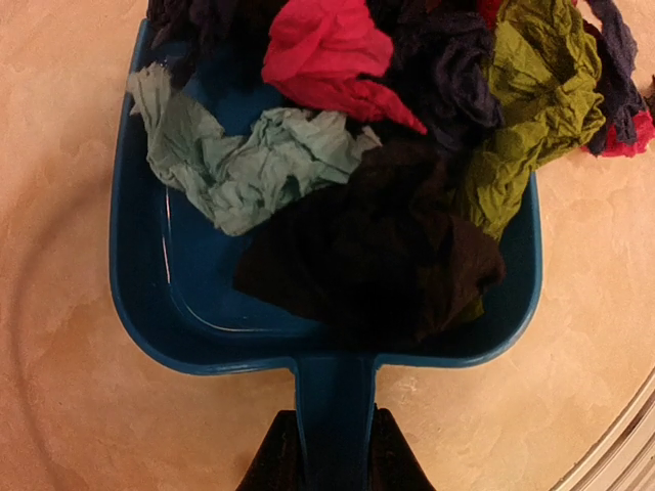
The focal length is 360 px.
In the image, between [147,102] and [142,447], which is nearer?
[147,102]

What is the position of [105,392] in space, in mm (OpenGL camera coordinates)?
(-78, -51, -103)

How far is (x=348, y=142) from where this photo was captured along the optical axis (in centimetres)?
7.9

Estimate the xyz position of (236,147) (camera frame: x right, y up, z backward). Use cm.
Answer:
(-2.3, 2.4, -8.6)

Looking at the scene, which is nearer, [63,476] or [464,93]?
[464,93]

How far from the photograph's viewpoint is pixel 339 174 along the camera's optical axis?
8.0 cm

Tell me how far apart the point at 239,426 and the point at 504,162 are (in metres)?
0.109

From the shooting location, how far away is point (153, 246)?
9.5 cm

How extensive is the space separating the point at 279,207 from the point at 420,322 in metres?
0.041

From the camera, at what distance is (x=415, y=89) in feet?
0.247

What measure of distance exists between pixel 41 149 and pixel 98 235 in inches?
1.73

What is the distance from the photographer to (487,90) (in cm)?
7.2

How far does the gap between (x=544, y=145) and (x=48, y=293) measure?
0.160 m

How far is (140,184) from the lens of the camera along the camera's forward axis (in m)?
0.090

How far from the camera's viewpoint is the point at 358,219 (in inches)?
3.00

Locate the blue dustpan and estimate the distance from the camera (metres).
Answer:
[154,266], 0.094 metres

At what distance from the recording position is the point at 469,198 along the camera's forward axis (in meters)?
0.080

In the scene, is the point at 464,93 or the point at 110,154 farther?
the point at 110,154
